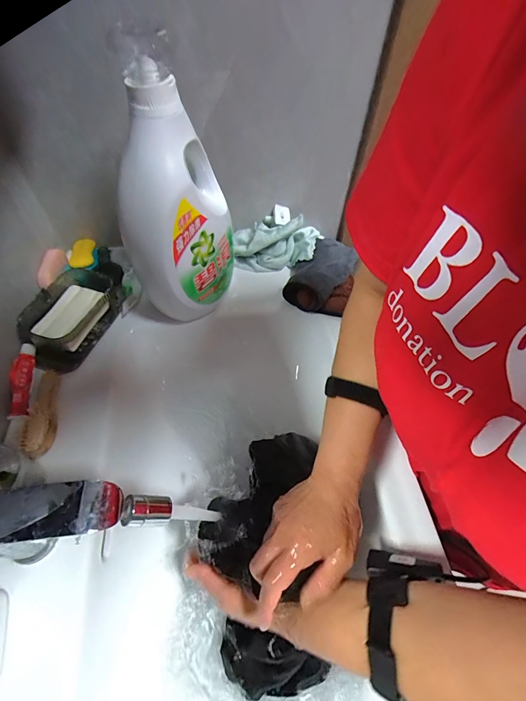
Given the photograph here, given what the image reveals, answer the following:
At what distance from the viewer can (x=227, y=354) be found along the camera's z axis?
56.0cm

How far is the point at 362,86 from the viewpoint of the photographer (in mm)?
477

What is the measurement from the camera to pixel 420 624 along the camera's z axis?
9.34 inches

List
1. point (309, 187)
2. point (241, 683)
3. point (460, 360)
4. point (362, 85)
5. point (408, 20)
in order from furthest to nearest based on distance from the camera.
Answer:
point (309, 187) > point (362, 85) > point (408, 20) > point (241, 683) > point (460, 360)

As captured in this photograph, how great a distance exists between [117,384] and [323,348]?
350 millimetres

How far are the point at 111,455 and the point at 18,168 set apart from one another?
45.0 centimetres

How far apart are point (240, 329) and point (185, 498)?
0.283m

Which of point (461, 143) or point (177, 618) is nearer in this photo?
point (461, 143)

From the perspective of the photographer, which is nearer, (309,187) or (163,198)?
(163,198)

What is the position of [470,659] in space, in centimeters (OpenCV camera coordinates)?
(13.2, 19.6, 20.3)

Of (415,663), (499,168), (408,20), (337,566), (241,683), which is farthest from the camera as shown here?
(408,20)

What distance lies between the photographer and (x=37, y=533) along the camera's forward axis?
24.5cm

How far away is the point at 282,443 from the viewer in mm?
432

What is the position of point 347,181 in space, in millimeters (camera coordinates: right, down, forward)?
(155, -310, 586)

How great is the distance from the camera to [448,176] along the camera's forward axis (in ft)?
0.601

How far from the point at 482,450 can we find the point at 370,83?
539mm

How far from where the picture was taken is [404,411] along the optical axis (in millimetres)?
250

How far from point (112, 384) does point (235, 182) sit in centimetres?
39.7

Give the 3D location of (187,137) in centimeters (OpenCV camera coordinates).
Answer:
(-8.6, -24.3, 36.6)

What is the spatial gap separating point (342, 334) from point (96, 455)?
0.373 meters

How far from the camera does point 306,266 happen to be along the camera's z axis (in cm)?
56.0

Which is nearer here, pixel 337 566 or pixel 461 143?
pixel 461 143

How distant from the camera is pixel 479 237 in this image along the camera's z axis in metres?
0.172
